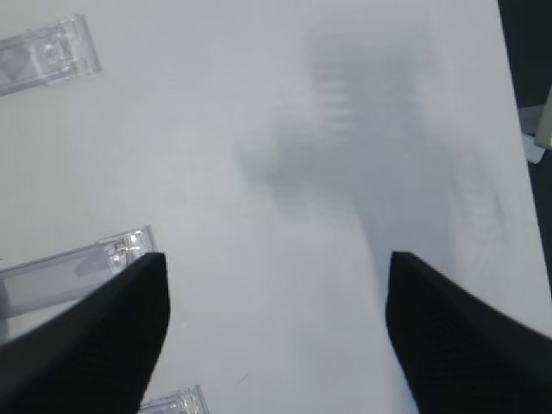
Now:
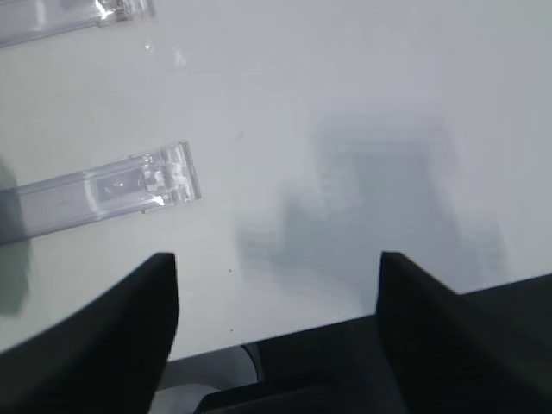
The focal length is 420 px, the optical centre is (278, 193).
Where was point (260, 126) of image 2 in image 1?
[265, 367]
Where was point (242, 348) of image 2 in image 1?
out of view
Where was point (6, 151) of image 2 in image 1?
hidden
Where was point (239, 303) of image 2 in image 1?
out of view
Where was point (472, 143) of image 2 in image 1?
hidden
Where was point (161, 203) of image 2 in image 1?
out of view
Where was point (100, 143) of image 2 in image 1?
hidden
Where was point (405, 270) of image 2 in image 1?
on the gripper
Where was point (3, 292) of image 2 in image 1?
out of view
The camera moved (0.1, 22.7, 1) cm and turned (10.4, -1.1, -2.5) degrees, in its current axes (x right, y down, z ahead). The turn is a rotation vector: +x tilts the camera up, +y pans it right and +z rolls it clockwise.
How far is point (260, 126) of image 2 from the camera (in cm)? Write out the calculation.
Match in image 1: (265, 367)
Lens distortion: small
Corrected for the turn = (265, 367) rotated by (-10.4, 1.1, 2.5) degrees = (262, 464)
Disparity in y = 464 - 126 = 338 px
Pixels from centre = 464 - 193 = 271 px
Depth = (focal length * move down - pixels from centre * move ahead) / disparity = (420 * 22.7 - 271 * 1) / 338 = (9534 - 271) / 338 = 9263 / 338 = 27.4 cm
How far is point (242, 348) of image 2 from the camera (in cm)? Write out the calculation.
Match in image 1: out of view, so can't triangulate
Estimated depth ~ 27.9 cm
